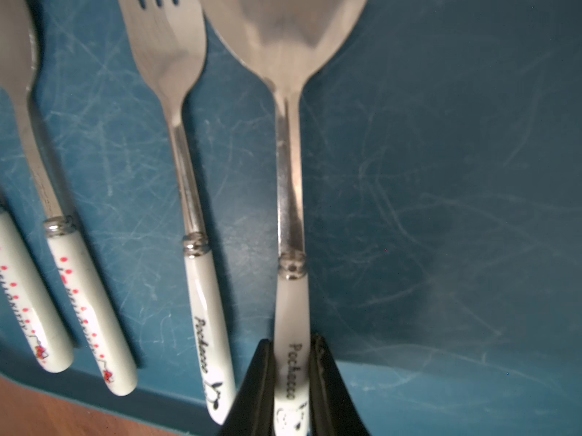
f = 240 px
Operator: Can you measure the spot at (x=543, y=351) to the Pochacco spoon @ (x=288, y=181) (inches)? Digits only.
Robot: 3.8
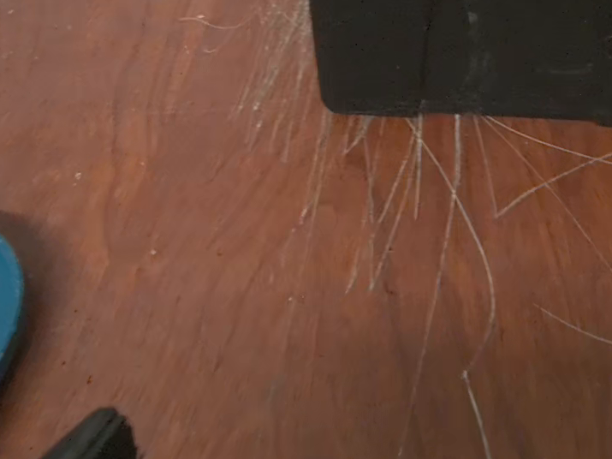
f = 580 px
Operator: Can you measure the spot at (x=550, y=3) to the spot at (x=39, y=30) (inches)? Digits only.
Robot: 8.8
